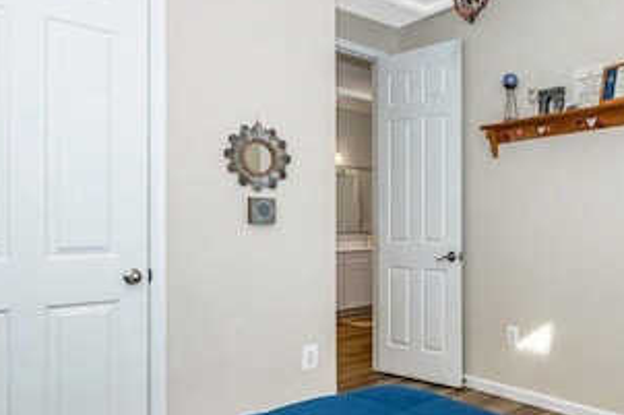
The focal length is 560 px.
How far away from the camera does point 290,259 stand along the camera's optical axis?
315 centimetres

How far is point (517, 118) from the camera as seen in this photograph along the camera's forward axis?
133 inches

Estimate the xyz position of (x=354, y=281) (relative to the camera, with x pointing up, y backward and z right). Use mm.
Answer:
(-942, -7113, 603)

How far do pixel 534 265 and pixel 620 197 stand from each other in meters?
0.73

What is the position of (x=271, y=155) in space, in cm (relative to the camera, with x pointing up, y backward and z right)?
(27, -310, -17)

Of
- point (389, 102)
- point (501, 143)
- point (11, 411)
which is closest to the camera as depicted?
point (11, 411)

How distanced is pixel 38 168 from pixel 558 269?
2.68 meters

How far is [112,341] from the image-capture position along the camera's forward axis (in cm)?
269

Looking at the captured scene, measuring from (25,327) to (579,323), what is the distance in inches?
107

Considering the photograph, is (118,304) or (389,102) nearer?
(118,304)

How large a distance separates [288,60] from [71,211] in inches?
50.9

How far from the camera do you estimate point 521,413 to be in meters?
3.18

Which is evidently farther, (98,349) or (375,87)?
(375,87)

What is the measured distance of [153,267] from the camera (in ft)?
9.13

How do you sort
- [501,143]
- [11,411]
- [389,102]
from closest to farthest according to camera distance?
[11,411] < [501,143] < [389,102]

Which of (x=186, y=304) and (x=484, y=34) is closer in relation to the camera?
(x=186, y=304)

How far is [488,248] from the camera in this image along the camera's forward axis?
368cm

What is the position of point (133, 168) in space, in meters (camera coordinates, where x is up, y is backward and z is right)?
(0.17, -2.77, -0.73)

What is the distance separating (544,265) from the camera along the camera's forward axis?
327cm

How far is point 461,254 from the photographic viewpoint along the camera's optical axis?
3816 mm

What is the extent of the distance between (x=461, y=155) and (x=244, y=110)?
5.19 ft

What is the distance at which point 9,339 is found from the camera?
252cm

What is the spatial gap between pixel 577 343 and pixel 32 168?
285 centimetres
